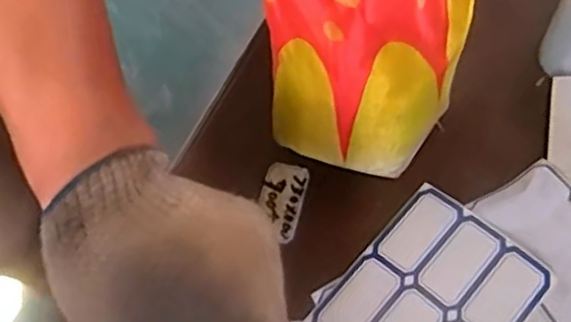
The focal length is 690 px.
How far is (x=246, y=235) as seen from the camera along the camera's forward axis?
1.100ft

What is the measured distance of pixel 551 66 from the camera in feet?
1.76

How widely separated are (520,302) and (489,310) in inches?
0.90

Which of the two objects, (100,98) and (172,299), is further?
(100,98)

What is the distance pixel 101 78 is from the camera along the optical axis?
0.35 meters

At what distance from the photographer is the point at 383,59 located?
40.3 centimetres

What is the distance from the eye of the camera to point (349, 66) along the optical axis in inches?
16.05

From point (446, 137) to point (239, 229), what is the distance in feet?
0.82

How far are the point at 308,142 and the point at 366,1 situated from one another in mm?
162

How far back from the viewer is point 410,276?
0.49 meters

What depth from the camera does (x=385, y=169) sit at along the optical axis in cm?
52.2

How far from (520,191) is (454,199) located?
4.9cm

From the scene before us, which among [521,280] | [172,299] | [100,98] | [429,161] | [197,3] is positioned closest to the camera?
[172,299]

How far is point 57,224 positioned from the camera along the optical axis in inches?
12.91

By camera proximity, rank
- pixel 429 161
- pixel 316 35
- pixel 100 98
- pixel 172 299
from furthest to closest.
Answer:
pixel 429 161
pixel 316 35
pixel 100 98
pixel 172 299

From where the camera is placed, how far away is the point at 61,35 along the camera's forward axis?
1.096 feet

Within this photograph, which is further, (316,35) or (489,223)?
(489,223)

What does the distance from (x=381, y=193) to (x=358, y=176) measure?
0.076 ft

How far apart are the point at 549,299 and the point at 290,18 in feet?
0.87

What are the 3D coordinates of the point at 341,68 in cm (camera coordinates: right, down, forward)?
(3.4, -5.5, 41.1)

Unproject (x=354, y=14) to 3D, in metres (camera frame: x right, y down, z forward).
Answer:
(0.038, -0.079, 0.370)

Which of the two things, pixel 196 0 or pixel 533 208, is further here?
pixel 196 0

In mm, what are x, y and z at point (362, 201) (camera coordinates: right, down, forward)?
(59, 31, 525)
